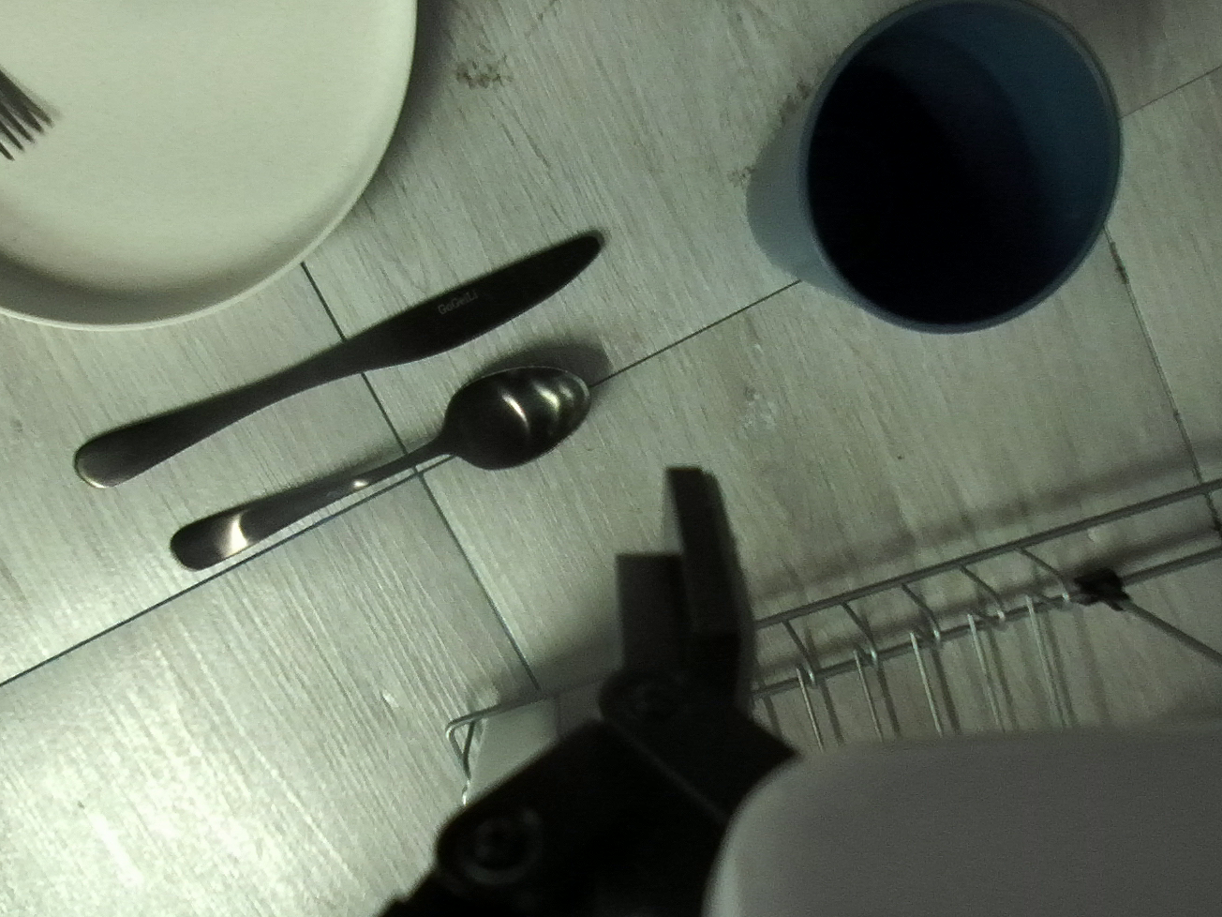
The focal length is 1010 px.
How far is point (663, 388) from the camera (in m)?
0.433
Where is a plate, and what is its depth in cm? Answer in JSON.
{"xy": [226, 99], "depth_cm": 40.3}
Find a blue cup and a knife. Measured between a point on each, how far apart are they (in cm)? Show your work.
Blue cup: at (932, 187), depth ~ 38.7 cm
Knife: at (445, 322), depth ~ 42.3 cm
Offset in the image plane ~ 19.7 cm
Depth offset = 42.3 - 38.7 = 3.6 cm
Straight-line distance = sqrt(offset in the image plane**2 + depth offset**2) = sqrt(19.7**2 + 3.6**2) = 20.0 cm
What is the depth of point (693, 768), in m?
0.100
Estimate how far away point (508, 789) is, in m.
0.105
